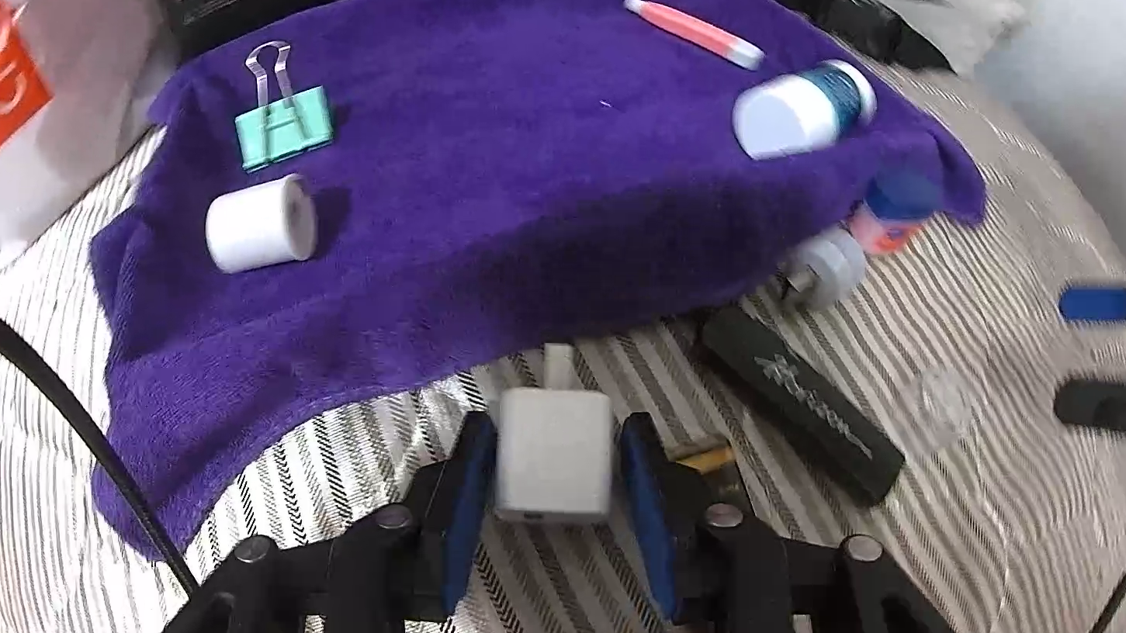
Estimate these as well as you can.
- Please say whether the green binder clip appears left or right of the white charger cube @ 553,461 in the photo.
= left
- quick one: does the white tape roll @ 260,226 move right or left to get to the white charger cube @ 553,461?
= right
- Is a gripper opening of 5.1 centimeters wide enough to fit around the white charger cube @ 553,461?
= Yep
- Does sliding the white charger cube @ 553,461 across to the green binder clip bring it closer to the camera or take it farther from the camera?
= farther
- In image coordinates, must the white tape roll move up or down to reach the white charger cube @ 553,461?
= down
- With respect to the picture, does the green binder clip head down or up to reach the white tape roll?
= down
